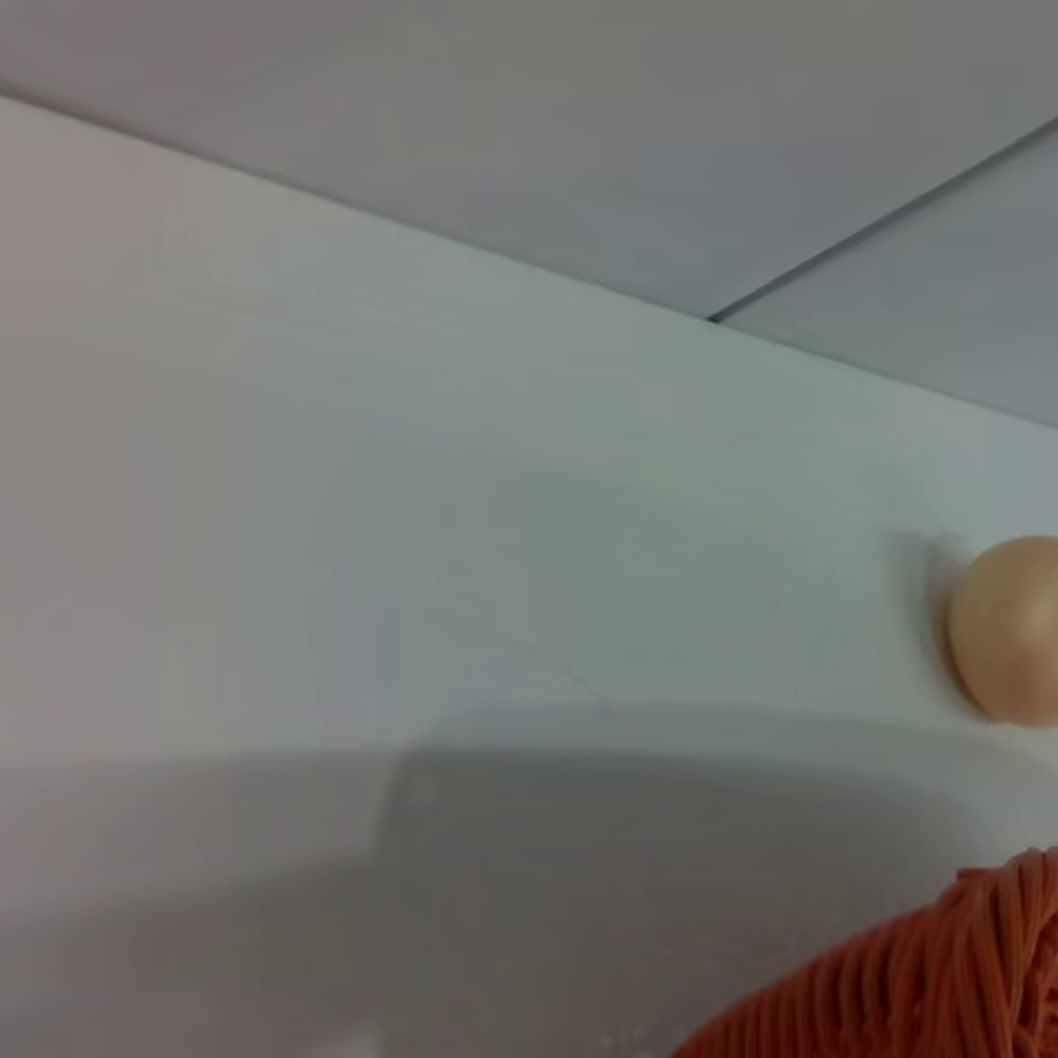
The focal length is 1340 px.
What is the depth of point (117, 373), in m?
0.256
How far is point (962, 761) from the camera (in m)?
0.421
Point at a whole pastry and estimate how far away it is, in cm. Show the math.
Location: (1045, 629)
Edges: (1031, 536), (1042, 725)
Apparent size = sqrt((1042 - 1031)^2 + (725 - 536)^2) = 189 px
Actual size ≈ 5.9 cm
Depth = focal length * actual size / apparent size = 1340 * 5.9 / 189 = 41.8 cm
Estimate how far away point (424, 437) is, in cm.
30.6
